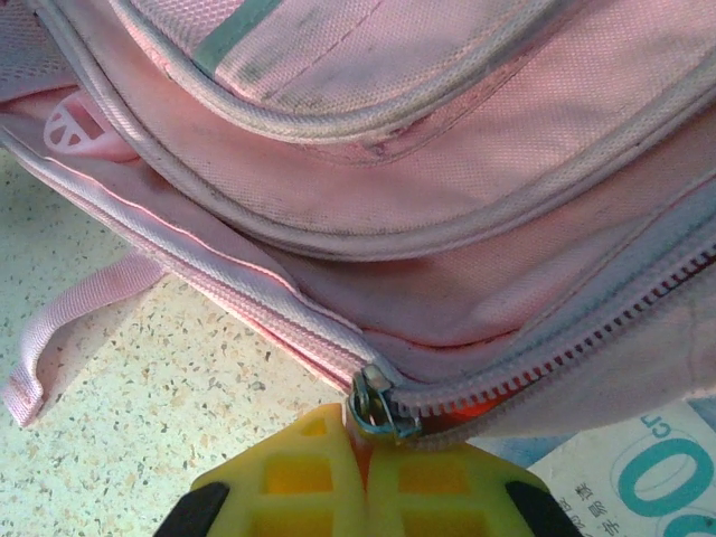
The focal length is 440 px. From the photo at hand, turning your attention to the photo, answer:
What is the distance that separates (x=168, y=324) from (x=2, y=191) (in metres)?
0.144

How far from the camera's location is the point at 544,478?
128 millimetres

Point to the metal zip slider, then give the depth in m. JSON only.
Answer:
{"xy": [379, 408], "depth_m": 0.078}

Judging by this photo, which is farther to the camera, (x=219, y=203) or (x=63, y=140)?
(x=63, y=140)

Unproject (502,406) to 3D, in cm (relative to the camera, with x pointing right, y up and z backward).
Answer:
(2.6, -2.4, -7.8)

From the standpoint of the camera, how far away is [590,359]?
7.8cm

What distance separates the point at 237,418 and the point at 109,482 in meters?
0.063

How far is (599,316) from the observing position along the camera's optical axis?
0.076 m

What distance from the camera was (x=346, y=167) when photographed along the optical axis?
10.8 centimetres

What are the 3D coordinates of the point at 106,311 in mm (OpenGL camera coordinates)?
(-115, -18, -198)

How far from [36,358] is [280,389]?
123mm

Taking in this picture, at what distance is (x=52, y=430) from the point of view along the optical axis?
190mm

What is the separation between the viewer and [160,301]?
0.191 m

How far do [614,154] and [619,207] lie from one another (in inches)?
0.43

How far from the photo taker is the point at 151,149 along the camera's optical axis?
0.382ft

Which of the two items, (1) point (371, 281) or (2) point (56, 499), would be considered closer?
(1) point (371, 281)

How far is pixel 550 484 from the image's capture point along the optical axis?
0.127 metres

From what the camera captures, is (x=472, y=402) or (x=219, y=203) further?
(x=219, y=203)
